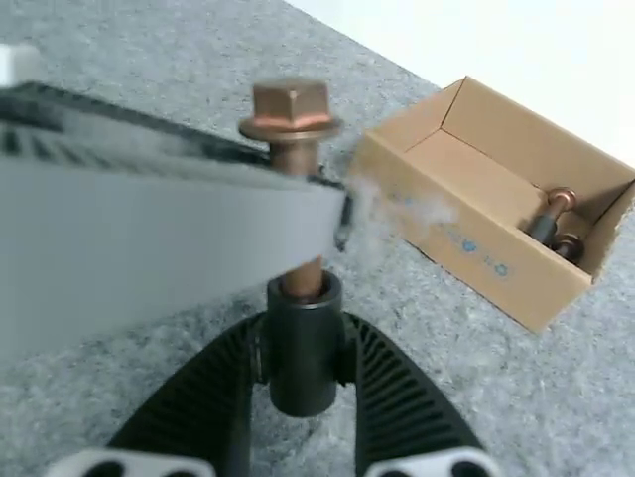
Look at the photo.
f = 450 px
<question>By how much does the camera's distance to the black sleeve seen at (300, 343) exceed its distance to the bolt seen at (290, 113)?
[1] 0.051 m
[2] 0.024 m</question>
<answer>2</answer>
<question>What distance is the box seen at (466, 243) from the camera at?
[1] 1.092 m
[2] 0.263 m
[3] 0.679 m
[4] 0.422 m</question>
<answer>2</answer>
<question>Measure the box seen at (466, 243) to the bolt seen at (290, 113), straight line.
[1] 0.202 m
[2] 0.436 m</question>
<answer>1</answer>
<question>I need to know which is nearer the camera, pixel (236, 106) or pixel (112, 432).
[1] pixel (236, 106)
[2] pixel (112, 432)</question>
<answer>2</answer>
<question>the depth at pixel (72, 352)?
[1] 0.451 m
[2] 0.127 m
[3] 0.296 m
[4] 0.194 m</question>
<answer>4</answer>
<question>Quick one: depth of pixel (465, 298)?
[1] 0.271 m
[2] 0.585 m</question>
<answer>1</answer>
